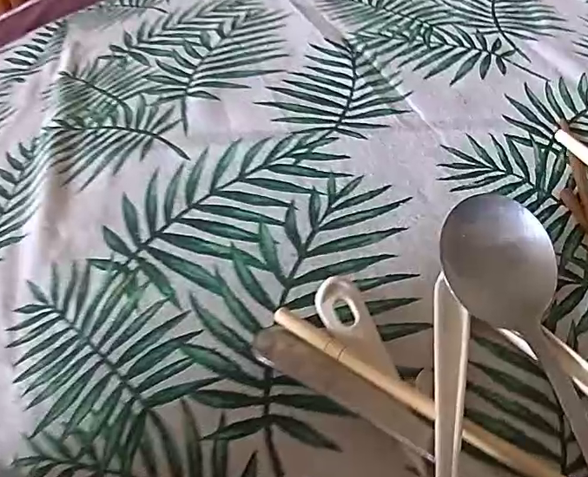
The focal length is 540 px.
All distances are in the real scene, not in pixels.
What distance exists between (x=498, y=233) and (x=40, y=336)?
0.190m

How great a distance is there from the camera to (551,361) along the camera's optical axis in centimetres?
15.9

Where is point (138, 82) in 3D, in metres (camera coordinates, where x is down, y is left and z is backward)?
(-0.104, 0.106, -0.333)

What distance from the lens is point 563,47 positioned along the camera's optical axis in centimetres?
31.2

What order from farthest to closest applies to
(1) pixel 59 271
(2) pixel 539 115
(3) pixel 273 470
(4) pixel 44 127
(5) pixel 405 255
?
(4) pixel 44 127 > (2) pixel 539 115 > (1) pixel 59 271 > (5) pixel 405 255 > (3) pixel 273 470

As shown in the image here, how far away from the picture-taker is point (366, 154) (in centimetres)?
25.1

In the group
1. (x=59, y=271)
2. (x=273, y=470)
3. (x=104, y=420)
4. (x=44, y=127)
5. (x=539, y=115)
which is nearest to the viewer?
(x=273, y=470)

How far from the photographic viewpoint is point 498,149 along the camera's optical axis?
0.804ft

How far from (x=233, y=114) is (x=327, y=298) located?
14.7 cm

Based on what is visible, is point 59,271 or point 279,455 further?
point 59,271

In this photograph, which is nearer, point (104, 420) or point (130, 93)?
point (104, 420)

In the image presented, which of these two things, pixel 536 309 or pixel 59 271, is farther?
pixel 59 271

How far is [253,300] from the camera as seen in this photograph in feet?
0.671

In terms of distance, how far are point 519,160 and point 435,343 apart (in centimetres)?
11.3

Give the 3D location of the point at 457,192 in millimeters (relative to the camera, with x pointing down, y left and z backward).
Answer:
(-22, -70, -228)

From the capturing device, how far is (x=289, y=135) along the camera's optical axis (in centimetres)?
26.7

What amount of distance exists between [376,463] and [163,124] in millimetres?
218

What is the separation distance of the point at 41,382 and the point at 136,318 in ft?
0.161

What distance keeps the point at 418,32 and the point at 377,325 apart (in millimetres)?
228

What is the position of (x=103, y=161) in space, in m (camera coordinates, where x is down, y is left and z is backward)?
(-0.045, 0.105, -0.280)

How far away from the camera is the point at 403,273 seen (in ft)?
0.664

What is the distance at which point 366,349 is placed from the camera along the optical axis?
17.2 cm

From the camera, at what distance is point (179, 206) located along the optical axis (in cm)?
24.6
